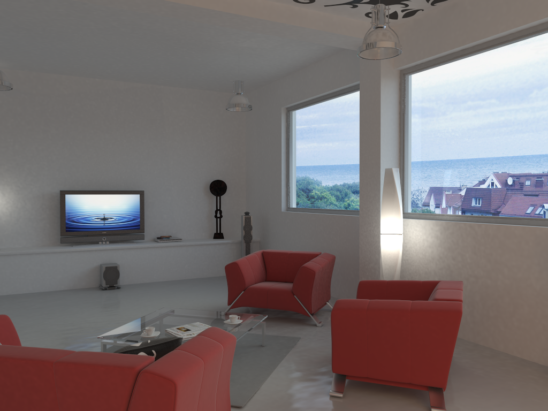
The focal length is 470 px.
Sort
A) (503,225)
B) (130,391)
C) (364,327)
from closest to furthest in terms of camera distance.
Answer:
(130,391), (364,327), (503,225)

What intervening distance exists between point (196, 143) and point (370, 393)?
21.3 feet

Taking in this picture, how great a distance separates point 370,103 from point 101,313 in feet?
14.0

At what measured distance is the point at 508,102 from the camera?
4.54 meters

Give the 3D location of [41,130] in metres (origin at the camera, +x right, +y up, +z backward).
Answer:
(-3.83, 1.23, -7.81)

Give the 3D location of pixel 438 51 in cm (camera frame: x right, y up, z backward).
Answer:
(177, 166, -513)

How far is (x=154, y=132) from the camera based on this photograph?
28.5ft

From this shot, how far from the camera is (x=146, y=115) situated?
861cm

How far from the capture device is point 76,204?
7.86m

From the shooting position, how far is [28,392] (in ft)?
7.19

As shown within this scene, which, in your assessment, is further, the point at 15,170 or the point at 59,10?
the point at 15,170

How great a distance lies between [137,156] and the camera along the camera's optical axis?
28.0 ft

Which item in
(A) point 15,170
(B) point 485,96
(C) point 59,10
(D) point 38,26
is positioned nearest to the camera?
(B) point 485,96

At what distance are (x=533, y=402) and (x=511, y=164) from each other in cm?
216

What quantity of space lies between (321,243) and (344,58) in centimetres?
269

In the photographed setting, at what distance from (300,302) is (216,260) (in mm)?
3510

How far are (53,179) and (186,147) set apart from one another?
2376 mm

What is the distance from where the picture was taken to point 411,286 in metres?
4.25

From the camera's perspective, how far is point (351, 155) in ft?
22.0

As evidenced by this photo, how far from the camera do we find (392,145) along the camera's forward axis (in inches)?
227

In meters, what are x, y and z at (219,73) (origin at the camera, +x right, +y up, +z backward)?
(-0.91, 2.19, -7.83)

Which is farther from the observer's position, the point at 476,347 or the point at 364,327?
the point at 476,347

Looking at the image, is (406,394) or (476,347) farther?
(476,347)
